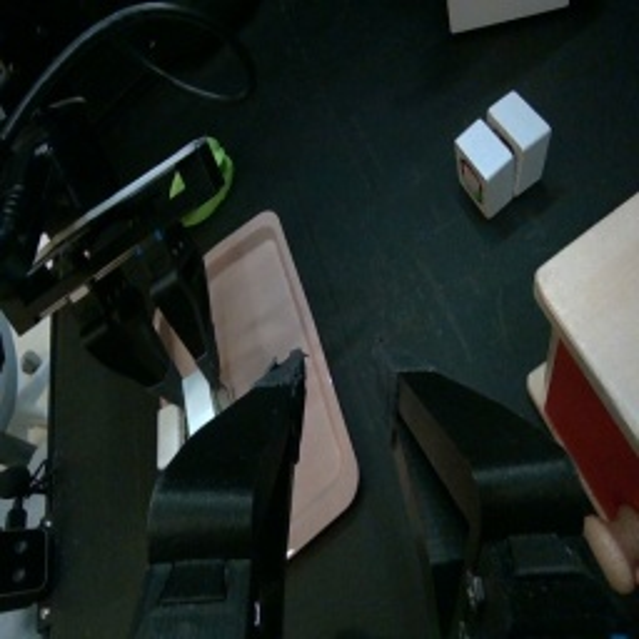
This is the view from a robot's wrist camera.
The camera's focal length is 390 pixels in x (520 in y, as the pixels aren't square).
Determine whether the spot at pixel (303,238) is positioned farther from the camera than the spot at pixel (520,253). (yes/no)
Yes.

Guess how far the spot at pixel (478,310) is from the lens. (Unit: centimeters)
Around 27.5 cm.

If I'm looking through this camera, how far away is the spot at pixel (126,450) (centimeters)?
Around 36.9 cm.

